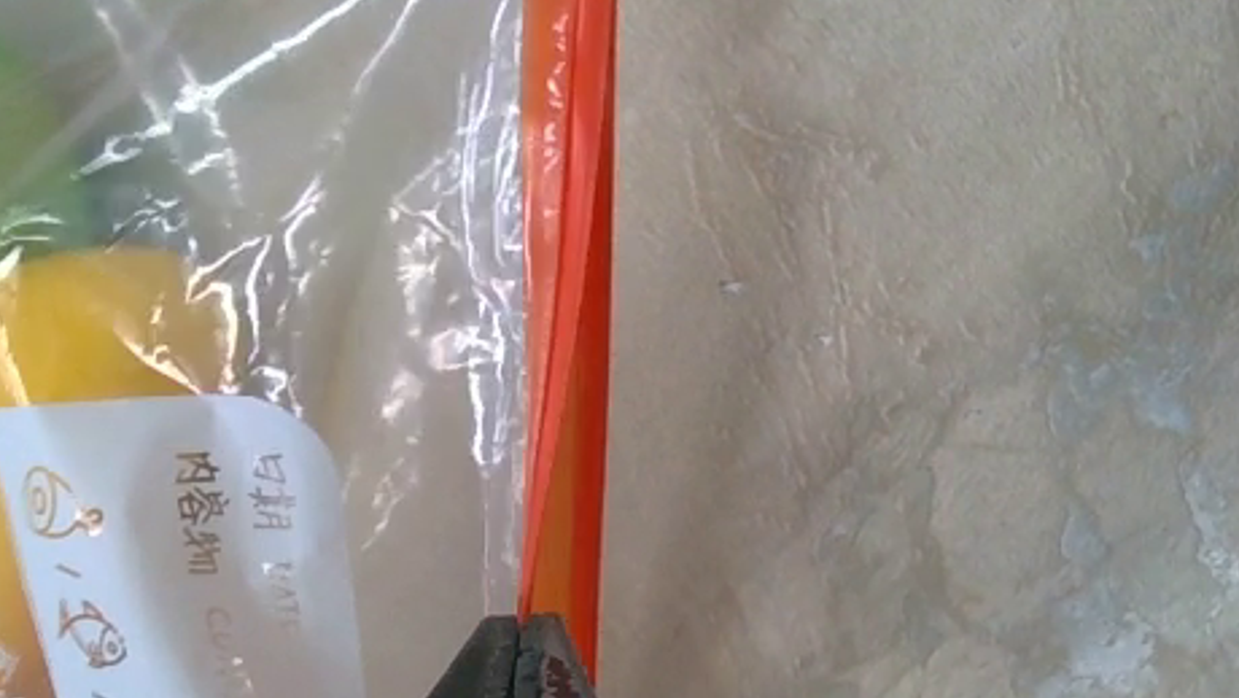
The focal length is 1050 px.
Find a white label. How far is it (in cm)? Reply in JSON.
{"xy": [173, 518], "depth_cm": 17.2}
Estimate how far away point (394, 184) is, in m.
0.213
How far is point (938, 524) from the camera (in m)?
0.189
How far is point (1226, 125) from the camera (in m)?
0.170
